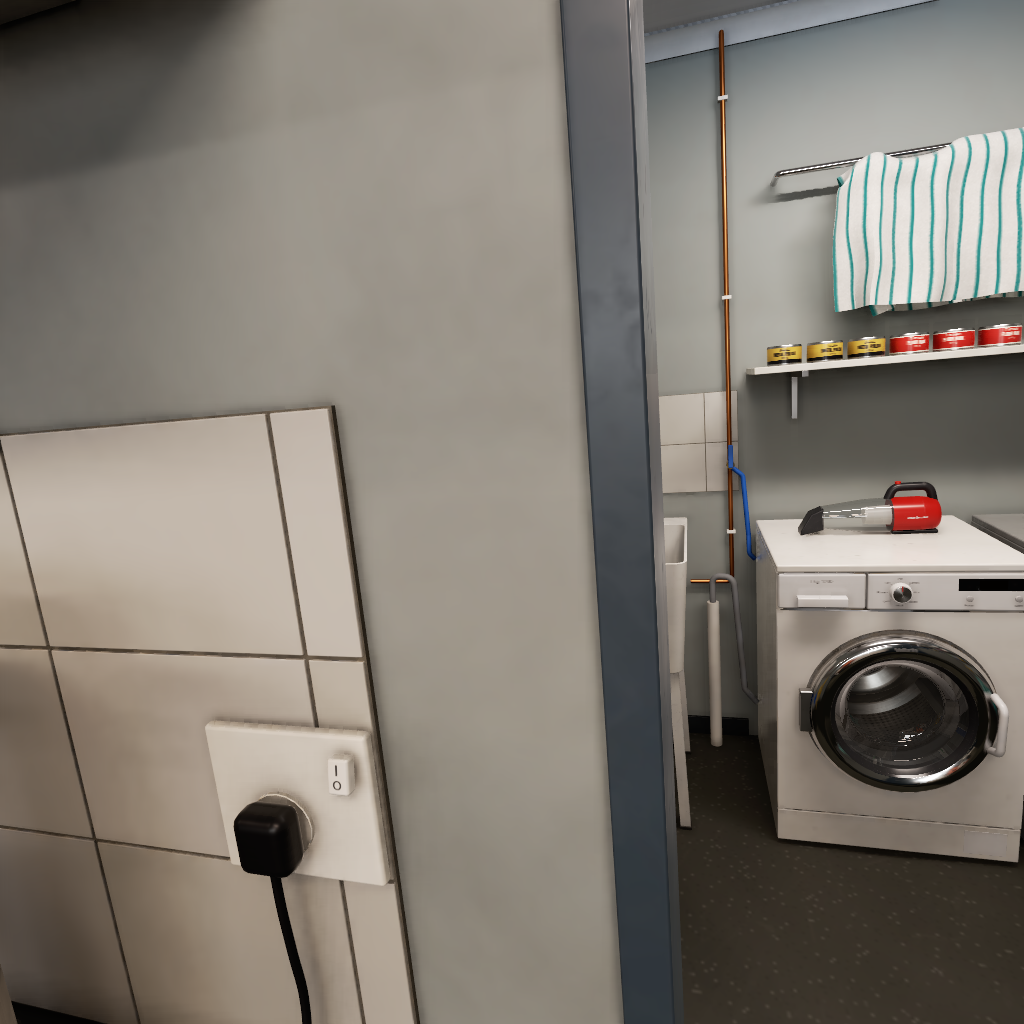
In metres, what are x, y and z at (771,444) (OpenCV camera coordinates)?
(0.895, -0.233, 2.193)

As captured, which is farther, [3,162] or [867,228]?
[867,228]

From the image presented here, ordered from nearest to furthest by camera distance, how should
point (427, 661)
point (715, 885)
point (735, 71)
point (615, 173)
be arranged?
point (615, 173) → point (427, 661) → point (715, 885) → point (735, 71)

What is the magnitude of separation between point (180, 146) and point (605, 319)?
25.2 cm

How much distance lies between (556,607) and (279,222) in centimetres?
25.4

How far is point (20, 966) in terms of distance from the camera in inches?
20.84

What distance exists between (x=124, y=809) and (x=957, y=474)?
7.816 feet

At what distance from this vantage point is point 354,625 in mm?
373

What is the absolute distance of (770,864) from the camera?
179.1 centimetres

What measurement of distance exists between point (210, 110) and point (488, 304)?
0.602ft

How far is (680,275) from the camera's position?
2.157 metres

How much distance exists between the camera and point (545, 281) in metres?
0.310

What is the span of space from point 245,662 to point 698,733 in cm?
237.9

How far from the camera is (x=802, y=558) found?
1741 millimetres

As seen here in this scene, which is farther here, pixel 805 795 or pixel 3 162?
pixel 805 795

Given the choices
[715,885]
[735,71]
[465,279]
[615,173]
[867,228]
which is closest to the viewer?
[615,173]

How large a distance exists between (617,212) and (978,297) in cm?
215.6

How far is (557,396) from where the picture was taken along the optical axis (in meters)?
0.320

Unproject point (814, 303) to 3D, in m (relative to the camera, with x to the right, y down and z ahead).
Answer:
(0.984, -0.679, 2.070)

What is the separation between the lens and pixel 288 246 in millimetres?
340

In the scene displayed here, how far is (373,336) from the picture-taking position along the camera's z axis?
0.339 meters

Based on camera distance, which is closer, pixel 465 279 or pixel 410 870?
pixel 465 279

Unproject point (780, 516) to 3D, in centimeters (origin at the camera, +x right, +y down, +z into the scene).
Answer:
(94.3, 1.6, 223.5)
